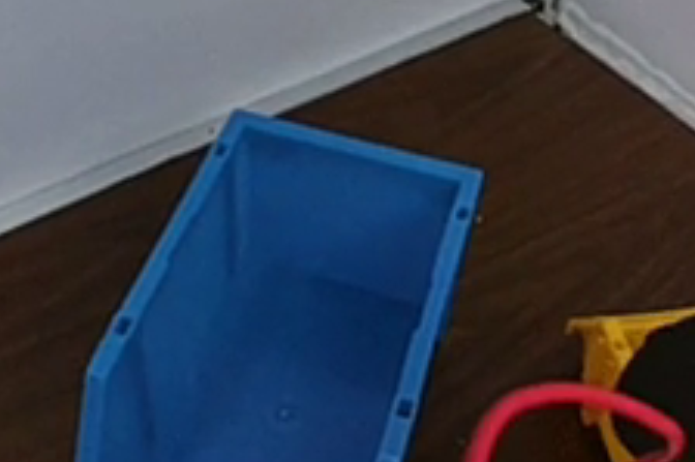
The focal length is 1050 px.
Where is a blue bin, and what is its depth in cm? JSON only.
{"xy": [259, 370], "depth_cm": 59.7}
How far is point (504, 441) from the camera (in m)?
0.585
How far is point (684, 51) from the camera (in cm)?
90.2
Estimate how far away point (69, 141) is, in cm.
69.4
